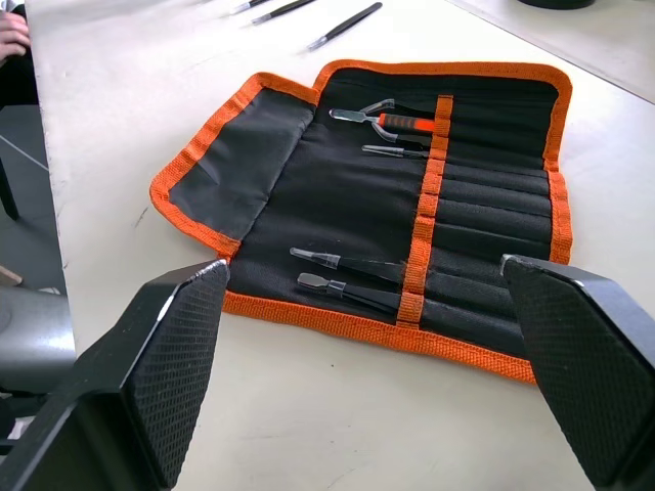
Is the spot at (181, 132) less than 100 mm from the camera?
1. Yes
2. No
2
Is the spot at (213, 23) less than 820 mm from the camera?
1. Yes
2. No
1
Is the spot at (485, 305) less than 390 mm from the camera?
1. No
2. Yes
2
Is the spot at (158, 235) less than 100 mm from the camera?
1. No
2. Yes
1
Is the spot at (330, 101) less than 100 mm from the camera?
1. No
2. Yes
1
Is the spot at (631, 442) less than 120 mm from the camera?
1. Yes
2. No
1
